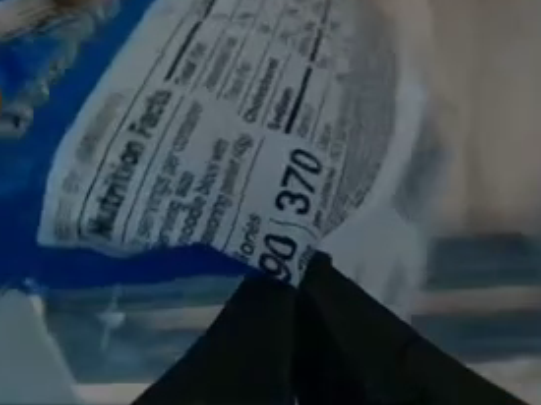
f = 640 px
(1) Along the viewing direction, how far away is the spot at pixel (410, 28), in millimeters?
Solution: 279
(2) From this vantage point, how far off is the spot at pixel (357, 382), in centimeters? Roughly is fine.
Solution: 7
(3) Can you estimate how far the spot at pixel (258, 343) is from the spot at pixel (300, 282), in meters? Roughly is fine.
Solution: 0.02
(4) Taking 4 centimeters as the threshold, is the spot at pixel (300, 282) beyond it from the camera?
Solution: yes
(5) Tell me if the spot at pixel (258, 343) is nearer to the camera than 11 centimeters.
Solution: yes
